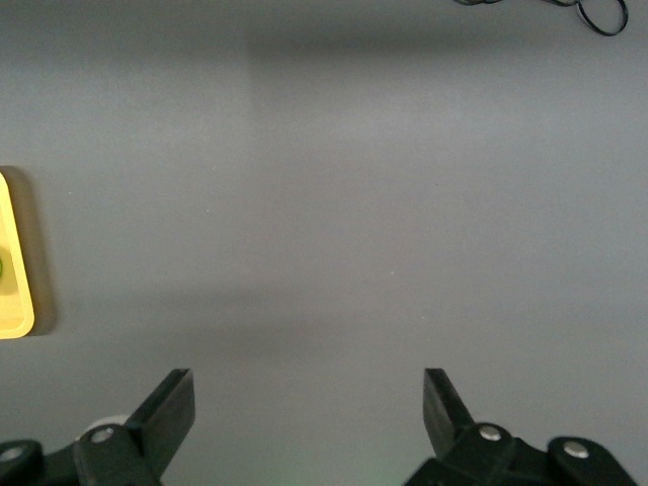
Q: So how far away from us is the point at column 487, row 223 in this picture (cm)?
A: I'd estimate 57.6 centimeters.
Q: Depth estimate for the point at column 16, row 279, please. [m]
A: Looks like 0.595 meters.
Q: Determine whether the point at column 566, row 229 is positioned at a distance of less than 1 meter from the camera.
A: yes
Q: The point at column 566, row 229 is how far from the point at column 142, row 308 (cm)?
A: Roughly 65.4 centimeters.
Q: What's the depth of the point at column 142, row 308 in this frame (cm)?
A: About 60.4 centimeters from the camera.
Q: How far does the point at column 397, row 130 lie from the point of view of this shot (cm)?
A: I'd estimate 55.3 centimeters.
